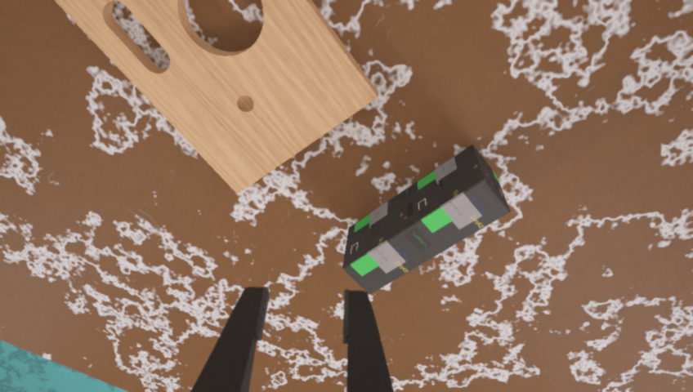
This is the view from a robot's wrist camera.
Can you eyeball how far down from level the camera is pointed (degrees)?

60

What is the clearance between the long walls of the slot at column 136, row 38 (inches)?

0.7

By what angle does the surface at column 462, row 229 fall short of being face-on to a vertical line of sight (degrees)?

0

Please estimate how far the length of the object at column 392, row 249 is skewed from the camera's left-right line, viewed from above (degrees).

41

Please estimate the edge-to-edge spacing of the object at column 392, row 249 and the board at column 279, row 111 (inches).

2.4

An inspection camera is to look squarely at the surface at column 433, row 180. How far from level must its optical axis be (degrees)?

0

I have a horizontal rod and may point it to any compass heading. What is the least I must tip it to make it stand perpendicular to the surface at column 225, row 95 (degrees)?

90

